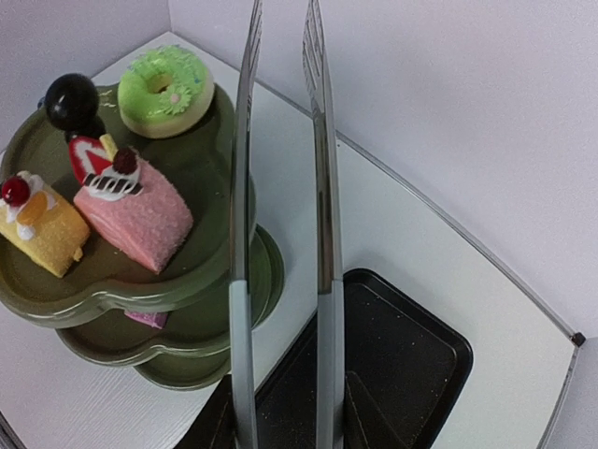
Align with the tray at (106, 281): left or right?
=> left
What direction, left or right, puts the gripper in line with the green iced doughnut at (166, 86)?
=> left
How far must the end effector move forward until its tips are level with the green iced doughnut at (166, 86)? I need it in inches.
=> 5.7 in
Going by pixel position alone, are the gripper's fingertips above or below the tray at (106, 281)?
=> below
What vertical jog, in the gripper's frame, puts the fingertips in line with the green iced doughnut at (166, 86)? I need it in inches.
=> up: 3.4 in
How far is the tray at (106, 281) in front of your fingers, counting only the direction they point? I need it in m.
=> 0.057 m
